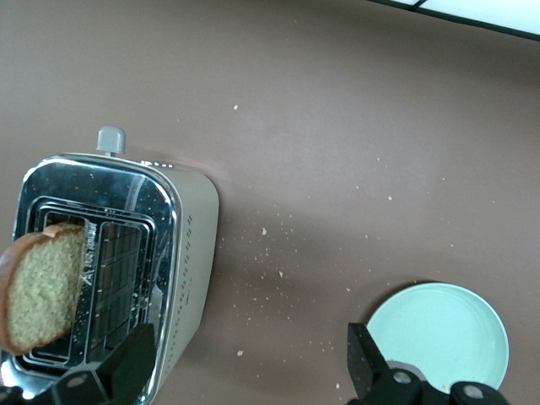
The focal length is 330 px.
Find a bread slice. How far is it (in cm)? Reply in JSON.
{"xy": [42, 265], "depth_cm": 27.2}
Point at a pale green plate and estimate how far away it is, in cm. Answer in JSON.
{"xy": [440, 328], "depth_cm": 45.8}
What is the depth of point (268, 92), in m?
0.449
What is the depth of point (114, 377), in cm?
11.4
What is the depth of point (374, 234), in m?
0.457
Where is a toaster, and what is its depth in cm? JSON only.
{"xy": [147, 213], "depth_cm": 28.3}
